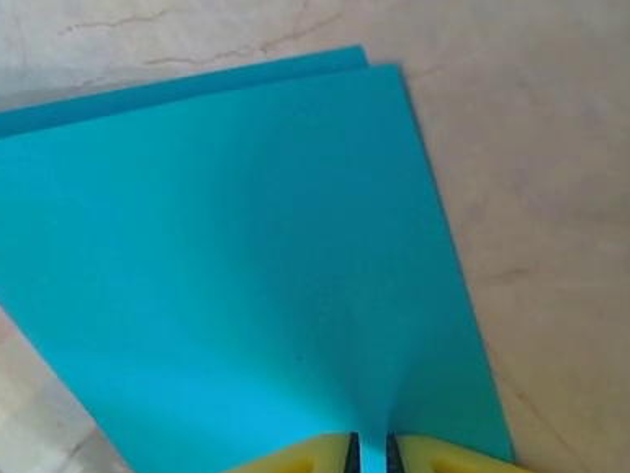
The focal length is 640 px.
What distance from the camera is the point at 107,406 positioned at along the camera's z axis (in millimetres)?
137

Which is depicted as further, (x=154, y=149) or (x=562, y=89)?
(x=154, y=149)

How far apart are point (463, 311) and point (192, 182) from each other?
3.5 cm

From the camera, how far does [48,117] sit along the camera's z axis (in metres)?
0.088

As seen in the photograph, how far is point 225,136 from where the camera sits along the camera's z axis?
70mm

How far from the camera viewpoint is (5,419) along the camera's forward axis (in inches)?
9.12

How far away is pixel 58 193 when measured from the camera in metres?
0.094

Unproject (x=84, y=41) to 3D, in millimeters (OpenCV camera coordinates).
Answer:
(-28, -23, 79)

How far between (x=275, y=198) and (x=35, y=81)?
42mm

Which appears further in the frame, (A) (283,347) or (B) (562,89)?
(A) (283,347)

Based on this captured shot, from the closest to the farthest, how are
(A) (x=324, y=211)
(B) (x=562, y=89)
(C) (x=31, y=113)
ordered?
1. (B) (x=562, y=89)
2. (A) (x=324, y=211)
3. (C) (x=31, y=113)

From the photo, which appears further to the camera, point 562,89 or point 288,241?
point 288,241

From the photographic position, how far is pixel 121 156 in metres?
0.082

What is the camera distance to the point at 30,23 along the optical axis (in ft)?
0.272

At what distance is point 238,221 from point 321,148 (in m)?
0.018

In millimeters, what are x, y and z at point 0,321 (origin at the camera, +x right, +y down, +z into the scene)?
(-78, 21, 166)

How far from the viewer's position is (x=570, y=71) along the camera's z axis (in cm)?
4.6

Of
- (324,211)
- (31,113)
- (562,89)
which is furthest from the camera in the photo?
(31,113)

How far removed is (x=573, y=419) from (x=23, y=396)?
17.5 cm

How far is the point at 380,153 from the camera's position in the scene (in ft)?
0.200

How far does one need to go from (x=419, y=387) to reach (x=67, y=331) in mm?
72

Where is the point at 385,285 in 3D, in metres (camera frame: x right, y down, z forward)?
(0.008, 0.005, 0.071)

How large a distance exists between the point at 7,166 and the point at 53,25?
0.083 feet
